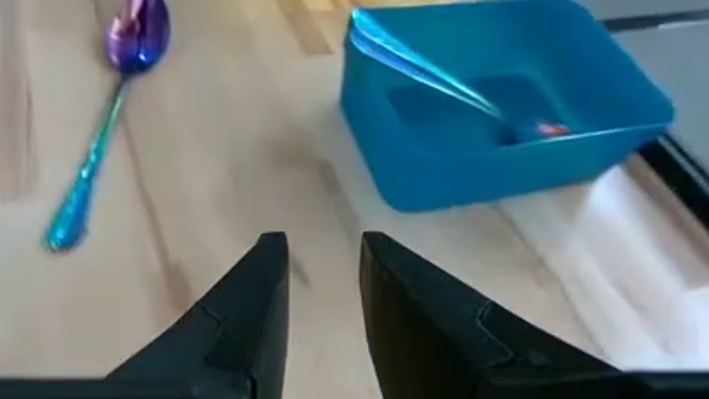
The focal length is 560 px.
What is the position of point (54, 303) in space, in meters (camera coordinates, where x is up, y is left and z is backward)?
(-0.054, 0.154, -0.275)

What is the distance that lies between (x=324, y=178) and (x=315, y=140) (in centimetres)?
3.1

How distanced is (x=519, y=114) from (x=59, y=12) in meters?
0.36

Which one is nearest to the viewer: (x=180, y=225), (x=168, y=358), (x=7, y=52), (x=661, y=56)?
(x=168, y=358)

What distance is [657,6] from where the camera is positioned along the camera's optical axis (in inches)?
89.17

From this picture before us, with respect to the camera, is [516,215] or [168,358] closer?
[168,358]

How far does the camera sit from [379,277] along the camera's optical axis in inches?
3.86

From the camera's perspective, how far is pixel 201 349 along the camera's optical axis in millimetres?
62

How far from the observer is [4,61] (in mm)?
358

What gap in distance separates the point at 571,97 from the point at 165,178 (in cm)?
30.1

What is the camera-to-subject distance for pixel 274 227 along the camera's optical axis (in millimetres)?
332

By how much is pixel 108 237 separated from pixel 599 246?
30.1 centimetres

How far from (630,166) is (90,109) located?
37.9 cm

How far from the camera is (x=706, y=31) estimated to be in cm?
222.2

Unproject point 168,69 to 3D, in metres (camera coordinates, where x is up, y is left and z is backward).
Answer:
(0.093, 0.134, -0.388)

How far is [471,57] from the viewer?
0.43m

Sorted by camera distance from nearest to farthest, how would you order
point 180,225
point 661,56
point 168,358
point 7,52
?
point 168,358 < point 180,225 < point 7,52 < point 661,56

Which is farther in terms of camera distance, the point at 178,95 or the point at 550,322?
the point at 178,95

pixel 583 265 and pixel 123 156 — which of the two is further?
pixel 583 265

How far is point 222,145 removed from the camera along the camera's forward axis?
1.176ft

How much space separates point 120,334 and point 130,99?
0.17m

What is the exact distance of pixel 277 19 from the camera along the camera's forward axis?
0.45 metres

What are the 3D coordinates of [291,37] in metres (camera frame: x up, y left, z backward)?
(0.128, 0.050, -0.435)
